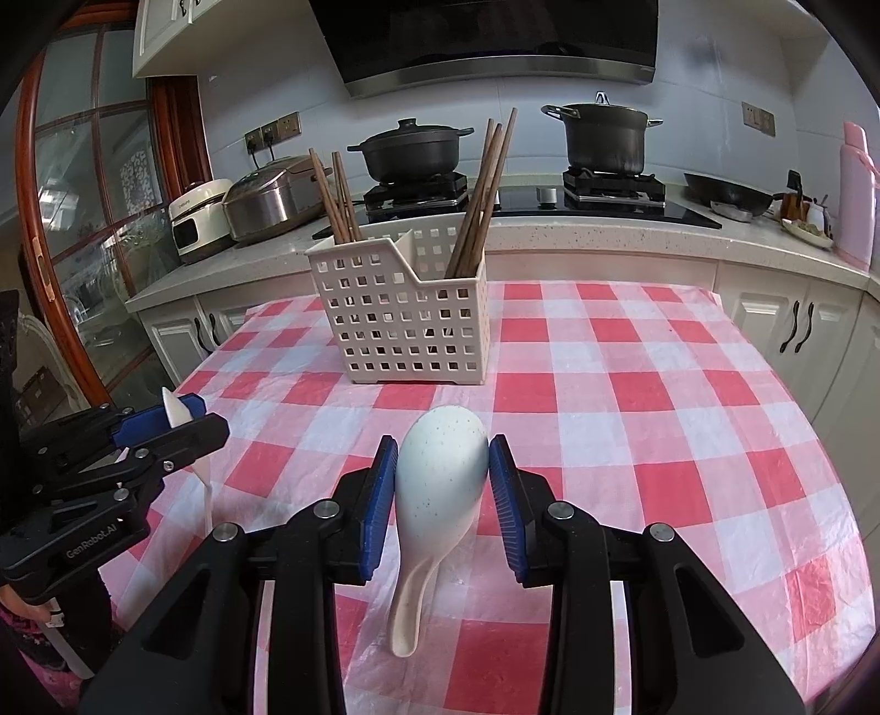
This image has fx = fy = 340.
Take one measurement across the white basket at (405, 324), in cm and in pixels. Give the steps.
Real size ≈ 16.3 cm
Edges: (391, 221), (410, 381)
Size in pixels = √((410 − 391)² + (381 − 221)²) = 161 px
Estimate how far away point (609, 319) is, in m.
0.393
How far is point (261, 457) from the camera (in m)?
0.275
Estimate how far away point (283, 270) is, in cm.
57.3
